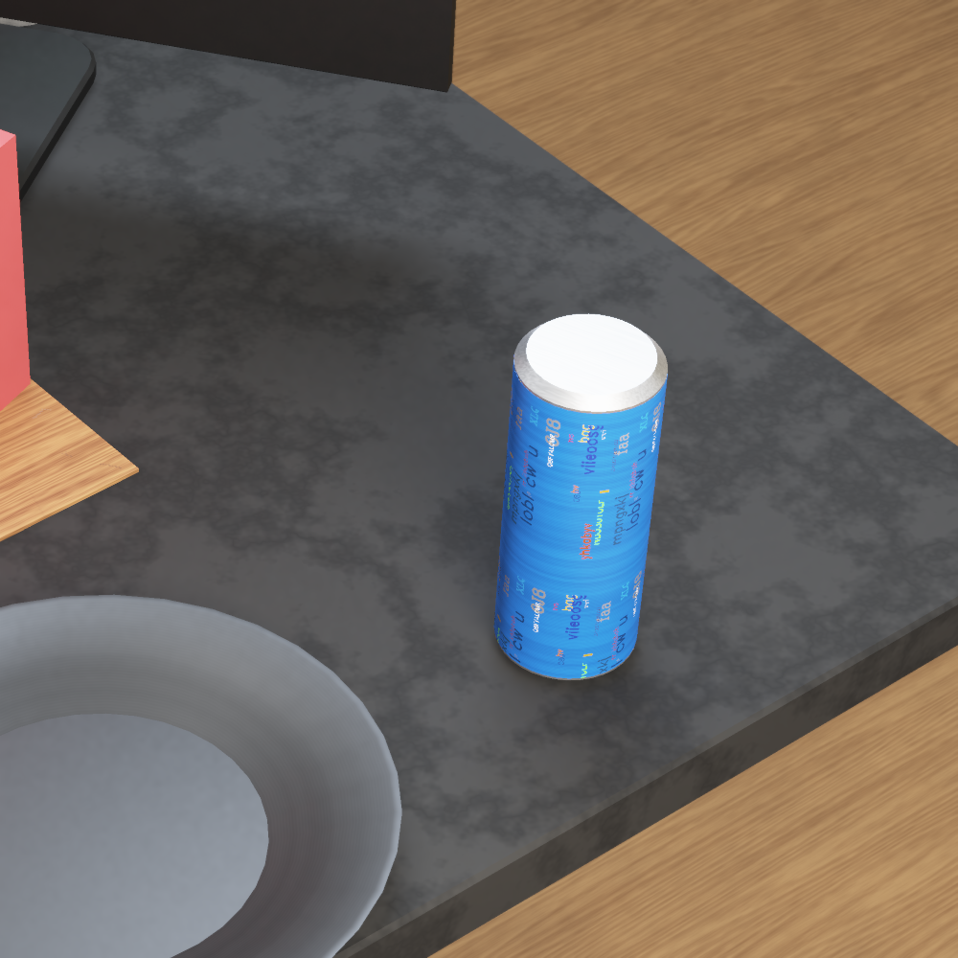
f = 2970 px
In the depth comparison of the spot at pixel column 43, row 43 and the can located at column 578, row 494, the closer one is the can located at column 578, row 494.
The spot at pixel column 38, row 482 appears at a camera distance of 45.4 inches.
Of the spot at pixel column 626, row 905 and the spot at pixel column 118, row 662, nearest the camera position is the spot at pixel column 118, row 662.
Relative to the camera, the spot at pixel column 25, row 882 sits at a depth of 39.1 inches.
From where the picture was taken, the spot at pixel column 86, row 914 is about 38.8 inches away.
